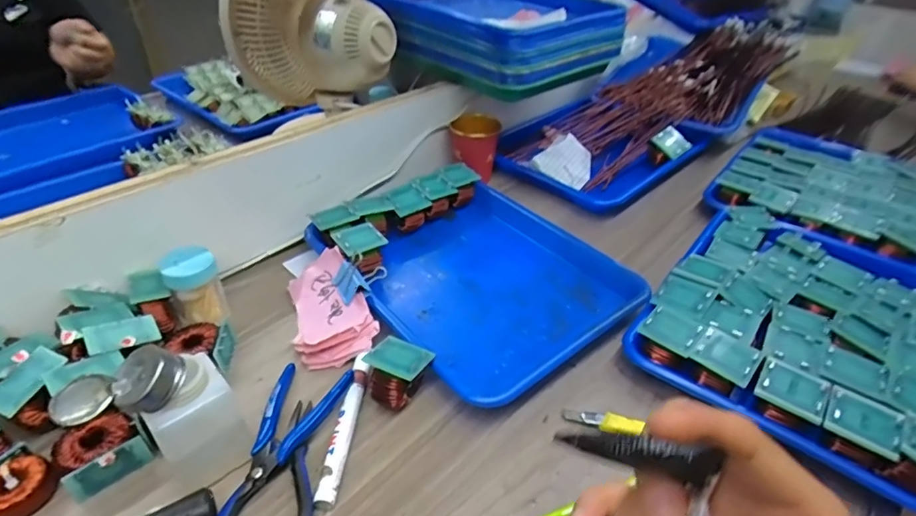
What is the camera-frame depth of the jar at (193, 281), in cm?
47.3
